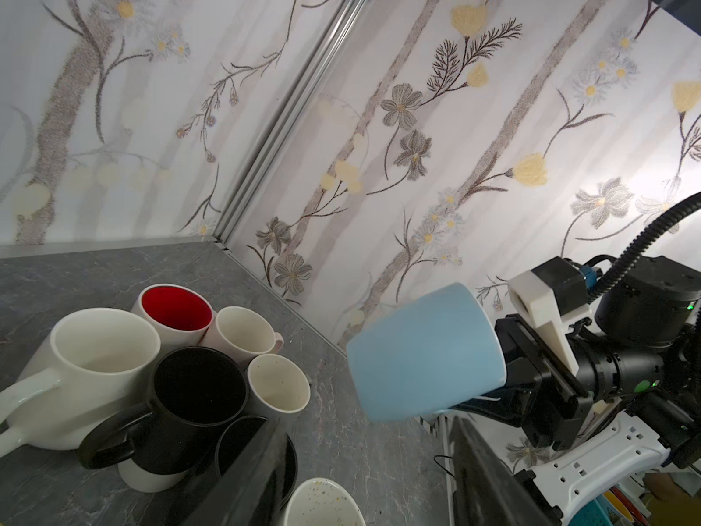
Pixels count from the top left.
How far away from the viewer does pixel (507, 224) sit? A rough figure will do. About 66 cm.
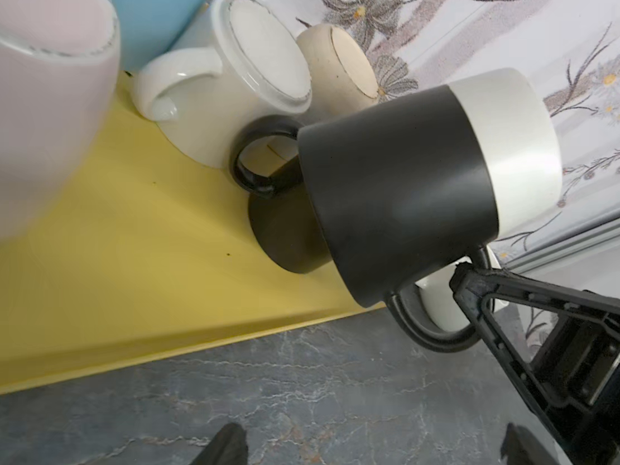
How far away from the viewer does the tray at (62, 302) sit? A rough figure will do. About 20 cm.
